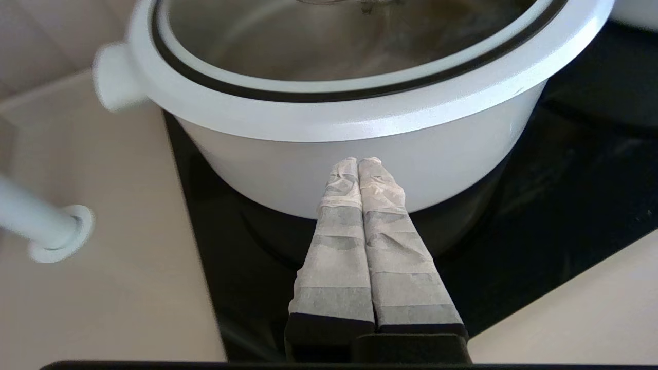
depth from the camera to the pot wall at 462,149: 8 in
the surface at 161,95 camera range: 8 in
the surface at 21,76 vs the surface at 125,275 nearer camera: The surface at 125,275
